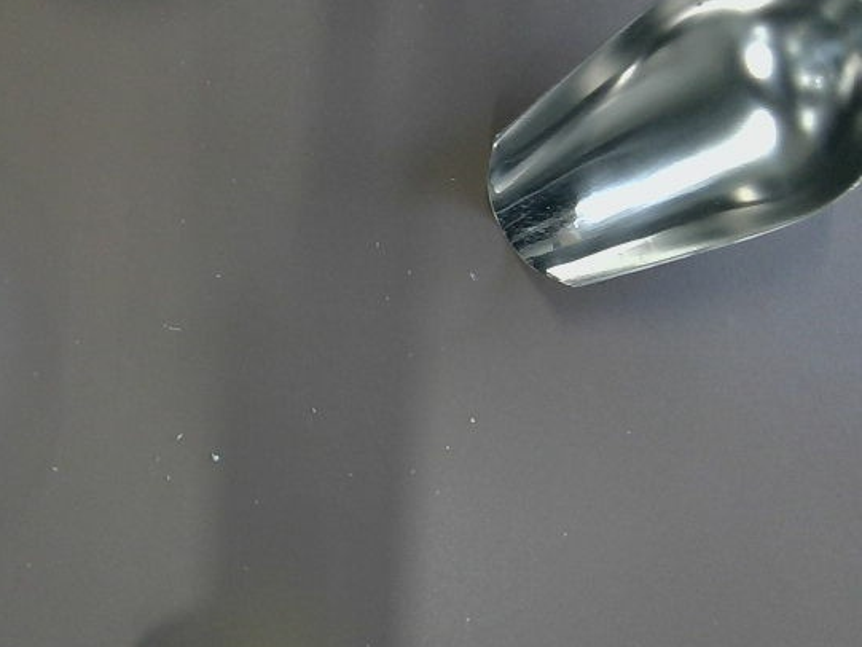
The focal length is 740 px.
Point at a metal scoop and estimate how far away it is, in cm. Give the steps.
Position in the image: (705, 129)
Edge pixels: (646, 13), (724, 244)
Size in pixels = √((724 - 646)² + (244 - 13)²) = 244 px
Physical size ≈ 9.4 cm
Depth = focal length × physical size / size in pixels = 740 × 9.4 / 244 = 28.5 cm
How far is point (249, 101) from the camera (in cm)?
33.4
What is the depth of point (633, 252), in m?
0.295
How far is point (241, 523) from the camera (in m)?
0.334
